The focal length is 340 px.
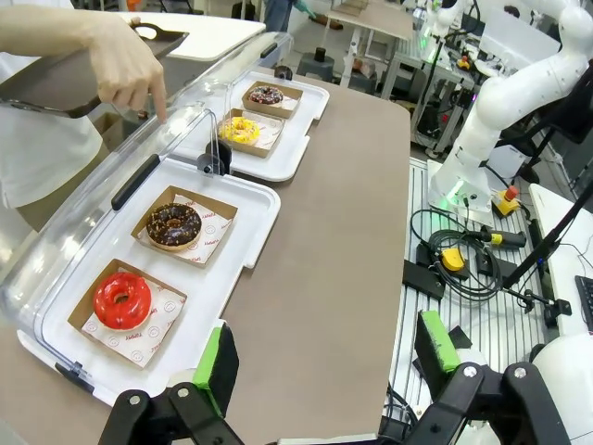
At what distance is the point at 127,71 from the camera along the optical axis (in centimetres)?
33.0

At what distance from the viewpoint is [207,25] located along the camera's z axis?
138.0 cm

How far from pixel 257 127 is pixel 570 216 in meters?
0.707

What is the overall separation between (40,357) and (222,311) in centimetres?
29.3

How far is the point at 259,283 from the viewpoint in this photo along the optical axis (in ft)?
1.738

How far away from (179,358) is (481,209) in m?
0.932

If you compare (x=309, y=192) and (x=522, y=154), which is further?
(x=522, y=154)

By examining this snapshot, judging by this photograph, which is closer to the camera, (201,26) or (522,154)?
(201,26)

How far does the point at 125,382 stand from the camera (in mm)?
383

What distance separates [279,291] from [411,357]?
1.090 feet

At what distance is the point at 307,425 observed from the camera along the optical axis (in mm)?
396

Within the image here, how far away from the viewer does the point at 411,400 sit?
0.568 m

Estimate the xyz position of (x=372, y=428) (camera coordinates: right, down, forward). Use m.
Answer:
(0.107, 0.280, 0.400)

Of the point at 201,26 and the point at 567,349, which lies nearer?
the point at 567,349

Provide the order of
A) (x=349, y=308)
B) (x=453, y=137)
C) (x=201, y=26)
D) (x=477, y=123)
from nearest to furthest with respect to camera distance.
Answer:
(x=349, y=308), (x=477, y=123), (x=201, y=26), (x=453, y=137)

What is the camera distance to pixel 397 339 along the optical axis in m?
0.657

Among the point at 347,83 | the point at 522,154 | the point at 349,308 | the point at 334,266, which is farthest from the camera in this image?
the point at 347,83

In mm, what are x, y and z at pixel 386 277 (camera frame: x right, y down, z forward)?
(160, 89, 574)

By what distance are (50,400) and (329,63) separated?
100.72 inches

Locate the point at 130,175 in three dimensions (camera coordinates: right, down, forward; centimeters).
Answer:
(-20.8, -6.4, 38.5)

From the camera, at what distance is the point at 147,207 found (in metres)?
0.580

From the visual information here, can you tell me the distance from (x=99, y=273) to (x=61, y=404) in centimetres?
22.4

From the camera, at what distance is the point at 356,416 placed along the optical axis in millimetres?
411
